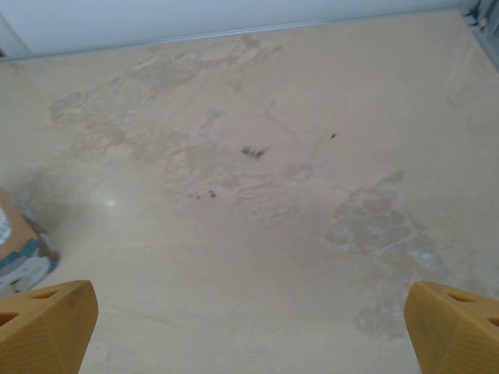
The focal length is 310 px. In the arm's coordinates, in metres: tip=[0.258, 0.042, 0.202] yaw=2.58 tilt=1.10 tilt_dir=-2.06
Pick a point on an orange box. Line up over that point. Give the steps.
Orange box: at (28, 255)
Where the gripper would land: (281, 364)
Error right in the image ≈ -0.239 m
Error up in the image ≈ 0.088 m
Image right, in the arm's axes = (cos(yaw), sin(yaw)) = (cos(2.58), sin(2.58)) = (-0.846, 0.533)
Image up, in the arm's axes = (-sin(yaw), cos(yaw)) = (-0.533, -0.846)
Move = error right × image right + error up × image up = -0.239 × (-0.846, 0.533) + 0.088 × (-0.533, -0.846) = (0.155, -0.202) m
Target = tip + move = (0.258, 0.042) + (0.155, -0.202) = (0.413, -0.160) m
Length of the move = √(0.155² + (-0.202)²) = 0.255 m
Already lined up (within 0.02 m)? 0.255 ≥ 0.02, so no
